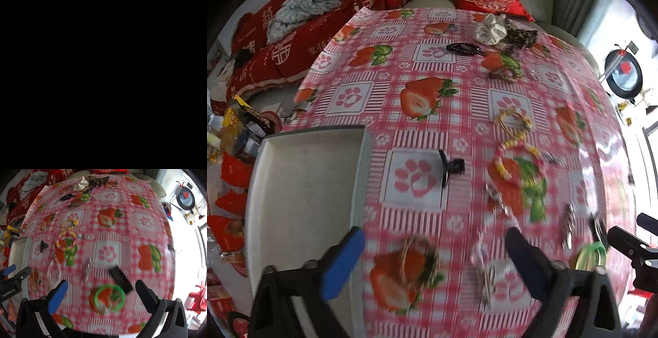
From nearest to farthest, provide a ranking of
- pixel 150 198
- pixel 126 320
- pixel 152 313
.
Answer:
pixel 152 313, pixel 126 320, pixel 150 198

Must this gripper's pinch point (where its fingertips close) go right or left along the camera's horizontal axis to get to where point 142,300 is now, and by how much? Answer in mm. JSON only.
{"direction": "right", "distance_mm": 51}

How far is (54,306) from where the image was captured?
67mm

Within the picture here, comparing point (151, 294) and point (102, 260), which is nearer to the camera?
point (151, 294)

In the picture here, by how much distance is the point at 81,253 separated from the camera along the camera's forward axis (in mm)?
213

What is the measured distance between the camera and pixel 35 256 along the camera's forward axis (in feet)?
0.735

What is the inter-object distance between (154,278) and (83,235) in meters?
0.244

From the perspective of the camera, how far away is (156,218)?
0.728ft

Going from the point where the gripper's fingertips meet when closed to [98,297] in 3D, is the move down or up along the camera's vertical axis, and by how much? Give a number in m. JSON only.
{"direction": "down", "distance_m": 0.064}

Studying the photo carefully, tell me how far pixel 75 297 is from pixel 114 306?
0.357ft

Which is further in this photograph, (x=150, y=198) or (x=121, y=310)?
(x=150, y=198)

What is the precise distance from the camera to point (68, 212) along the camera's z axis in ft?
0.815

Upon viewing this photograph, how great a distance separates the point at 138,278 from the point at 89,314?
16.5 cm

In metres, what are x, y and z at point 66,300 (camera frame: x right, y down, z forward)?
(-0.101, 0.125, 0.192)

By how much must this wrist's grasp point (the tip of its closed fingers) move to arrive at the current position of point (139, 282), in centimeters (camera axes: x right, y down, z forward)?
(5.0, -0.3, -3.5)

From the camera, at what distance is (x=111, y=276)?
7.73 inches

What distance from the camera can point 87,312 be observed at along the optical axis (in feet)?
0.596

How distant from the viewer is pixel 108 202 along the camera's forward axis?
0.243 meters

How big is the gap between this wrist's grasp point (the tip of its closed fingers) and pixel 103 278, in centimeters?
6.9

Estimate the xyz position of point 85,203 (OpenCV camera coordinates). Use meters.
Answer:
(-0.062, -0.206, 0.250)

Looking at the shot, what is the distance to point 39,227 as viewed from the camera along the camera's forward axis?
249 millimetres

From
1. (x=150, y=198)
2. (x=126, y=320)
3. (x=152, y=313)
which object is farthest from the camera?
(x=150, y=198)

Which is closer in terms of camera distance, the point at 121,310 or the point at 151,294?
the point at 151,294

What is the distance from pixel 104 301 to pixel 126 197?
37.3 centimetres

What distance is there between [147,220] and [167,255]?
0.441ft

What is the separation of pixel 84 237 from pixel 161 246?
24.6cm

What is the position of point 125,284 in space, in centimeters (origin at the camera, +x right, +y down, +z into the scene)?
(5.9, 6.6, 18.5)
